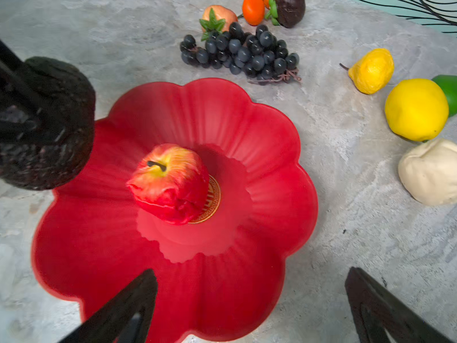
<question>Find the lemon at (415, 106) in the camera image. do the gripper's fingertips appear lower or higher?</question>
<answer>lower</answer>
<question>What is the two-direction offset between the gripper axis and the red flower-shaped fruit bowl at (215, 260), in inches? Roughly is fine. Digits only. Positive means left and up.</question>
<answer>[1, -3]</answer>
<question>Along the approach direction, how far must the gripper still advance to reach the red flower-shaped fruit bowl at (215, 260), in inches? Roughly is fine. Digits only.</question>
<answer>3</answer>
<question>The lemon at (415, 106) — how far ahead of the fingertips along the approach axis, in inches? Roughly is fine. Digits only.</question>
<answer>7</answer>
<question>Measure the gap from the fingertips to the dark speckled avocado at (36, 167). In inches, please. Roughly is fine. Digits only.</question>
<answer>5</answer>
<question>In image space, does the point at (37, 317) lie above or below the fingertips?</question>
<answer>below</answer>
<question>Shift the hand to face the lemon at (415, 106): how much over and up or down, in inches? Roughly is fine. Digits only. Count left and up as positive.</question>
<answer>[-8, 2]</answer>
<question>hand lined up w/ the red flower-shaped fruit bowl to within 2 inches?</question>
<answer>no</answer>
